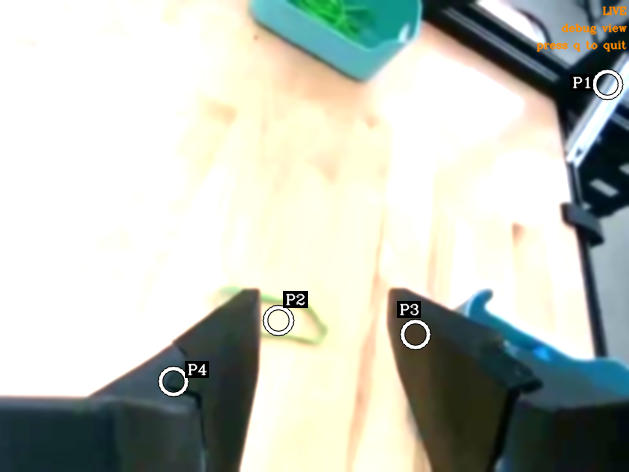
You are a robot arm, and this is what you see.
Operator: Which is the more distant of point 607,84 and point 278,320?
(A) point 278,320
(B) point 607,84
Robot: (B)
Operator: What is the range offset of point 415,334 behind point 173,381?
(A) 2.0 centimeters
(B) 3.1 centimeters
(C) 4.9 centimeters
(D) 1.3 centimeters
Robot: (B)
